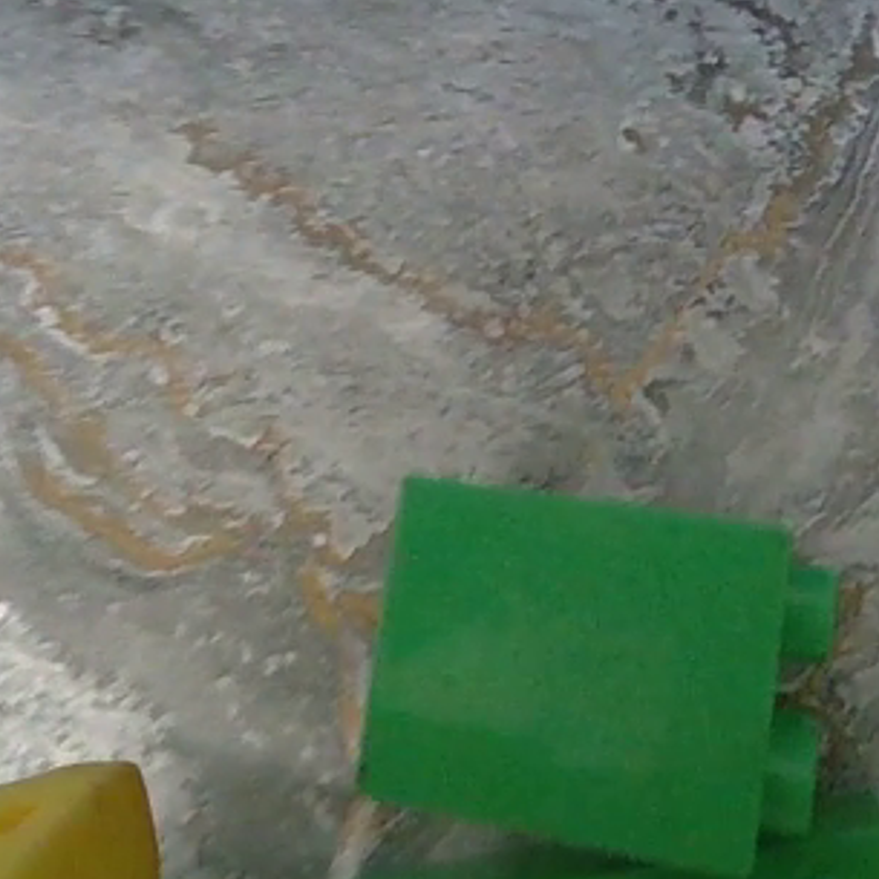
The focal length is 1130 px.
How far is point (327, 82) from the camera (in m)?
0.156
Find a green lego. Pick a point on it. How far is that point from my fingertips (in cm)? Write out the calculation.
Where the fingertips would meet: pixel (526, 813), depth: about 9.3 cm
Green lego: pixel (577, 652), depth: about 10.5 cm
Forward = object depth - fingertip depth = 10.5 - 9.3 = 1.2 cm
Right of the fingertips: about 0.5 cm
Down from the fingertips: about -1.1 cm
Straight-line distance = sqrt(forward^2 + right^2 + down^2) = sqrt(1.2^2 + 0.5^2 + (-1.1)^2) = 1.7 cm
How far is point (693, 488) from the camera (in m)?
0.137
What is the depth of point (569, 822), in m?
0.104
